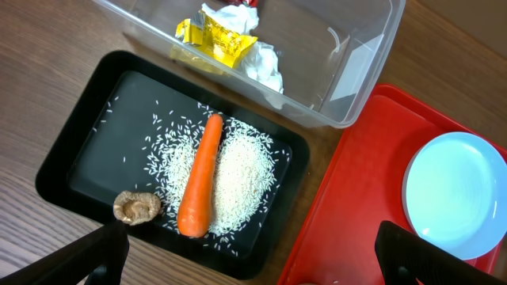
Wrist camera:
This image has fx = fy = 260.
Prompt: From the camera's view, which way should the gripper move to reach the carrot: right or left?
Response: Left

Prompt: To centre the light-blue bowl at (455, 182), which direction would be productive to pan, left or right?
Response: Right

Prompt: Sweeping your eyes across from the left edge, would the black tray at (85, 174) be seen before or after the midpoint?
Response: Before

